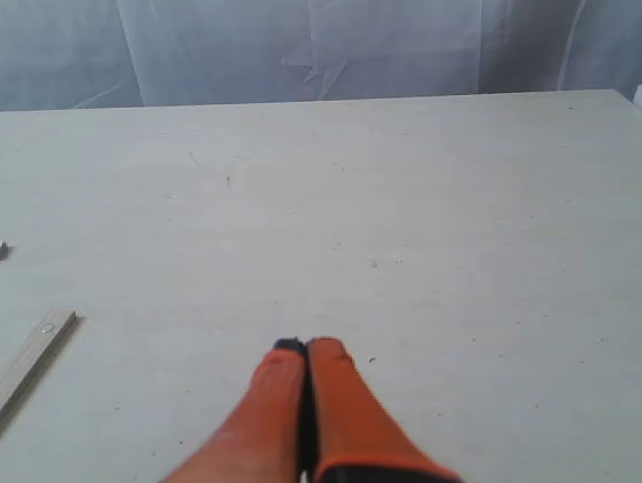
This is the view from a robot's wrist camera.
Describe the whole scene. A robot gripper reaches in over a pale, mostly empty tabletop with a few small marks on it. A flat strip that looks like wood lies near the left edge, with a small dark object partly in view beyond it. Behind the table hangs a wrinkled, bluish-grey sheet.
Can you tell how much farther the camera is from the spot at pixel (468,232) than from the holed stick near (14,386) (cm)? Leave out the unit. 10.9
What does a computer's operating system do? It manages the computer's hardware and lets other programs run on it.
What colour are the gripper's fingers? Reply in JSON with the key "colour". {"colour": "orange"}
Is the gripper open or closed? The gripper looks closed, with its two fingers together at the tips.
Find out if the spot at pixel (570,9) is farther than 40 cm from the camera Yes
